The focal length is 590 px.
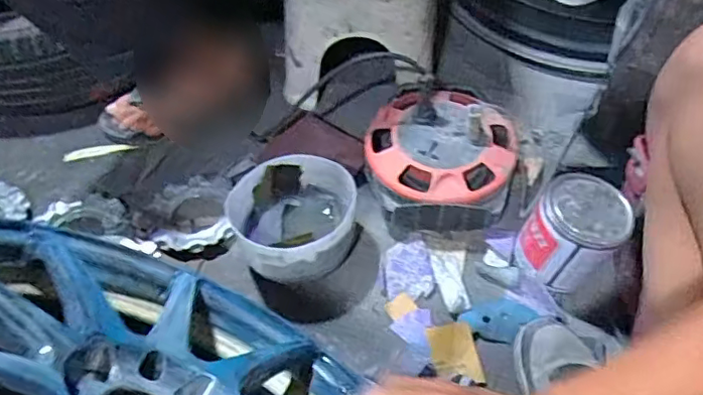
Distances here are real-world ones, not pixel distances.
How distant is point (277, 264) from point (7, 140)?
0.514 metres

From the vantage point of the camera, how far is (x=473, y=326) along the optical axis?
71.4cm

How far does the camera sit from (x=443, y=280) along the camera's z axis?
0.746m

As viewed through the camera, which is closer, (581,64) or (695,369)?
(695,369)

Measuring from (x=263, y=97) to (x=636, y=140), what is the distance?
543mm

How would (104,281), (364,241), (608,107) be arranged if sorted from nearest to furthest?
1. (104,281)
2. (608,107)
3. (364,241)

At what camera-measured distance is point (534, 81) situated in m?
1.003

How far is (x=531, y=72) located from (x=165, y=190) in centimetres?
62.6

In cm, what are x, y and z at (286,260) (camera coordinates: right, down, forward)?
(-7.6, 7.4, 69.0)

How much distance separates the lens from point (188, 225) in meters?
0.817

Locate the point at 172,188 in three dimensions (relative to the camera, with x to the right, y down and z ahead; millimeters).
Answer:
(-258, -12, 852)

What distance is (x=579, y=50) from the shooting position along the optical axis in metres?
0.948

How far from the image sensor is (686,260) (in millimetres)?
467

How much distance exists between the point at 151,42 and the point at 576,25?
2.129ft

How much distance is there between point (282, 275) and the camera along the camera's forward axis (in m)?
0.721

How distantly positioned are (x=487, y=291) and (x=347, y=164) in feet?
0.859

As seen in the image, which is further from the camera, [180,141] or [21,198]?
[180,141]

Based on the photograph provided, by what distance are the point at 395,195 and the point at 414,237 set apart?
2.57 inches

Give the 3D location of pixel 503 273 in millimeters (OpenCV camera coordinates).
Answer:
(193, 97, 752)

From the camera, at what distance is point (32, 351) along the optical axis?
0.378 metres

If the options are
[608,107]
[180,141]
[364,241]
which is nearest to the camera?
[608,107]

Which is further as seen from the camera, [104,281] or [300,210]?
[300,210]

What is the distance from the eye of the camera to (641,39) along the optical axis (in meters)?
0.645
